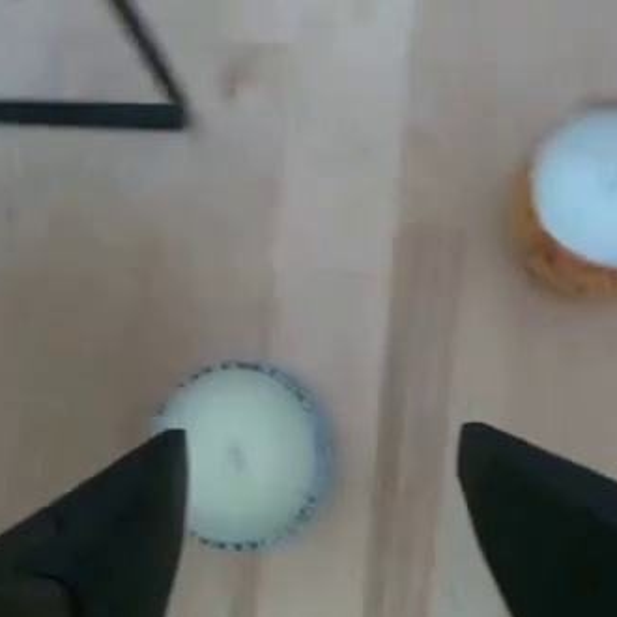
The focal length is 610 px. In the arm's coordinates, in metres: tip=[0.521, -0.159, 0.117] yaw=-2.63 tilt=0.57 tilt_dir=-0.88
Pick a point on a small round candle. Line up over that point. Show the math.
Small round candle: pixel (240, 457)
Where the gripper would land: (327, 457)
Error right in the picture ≈ -0.028 m
Error up in the picture ≈ 0.001 m
Picture right, in the arm's axes = (cos(yaw), sin(yaw)) = (cos(-2.63), sin(-2.63)) = (-0.872, -0.490)
Picture up, in the arm's axes = (-sin(yaw), cos(yaw)) = (0.490, -0.872)
Move = error right × picture right + error up × picture up = -0.028 × (-0.872, -0.490) + 0.001 × (0.490, -0.872) = (0.025, 0.013) m
Target = tip + move = (0.521, -0.159) + (0.025, 0.013) = (0.546, -0.146) m
Distance to move = √(0.025² + 0.013²) = 0.028 m
Already lined up (within 0.02 m)? 0.028 ≥ 0.02, so no
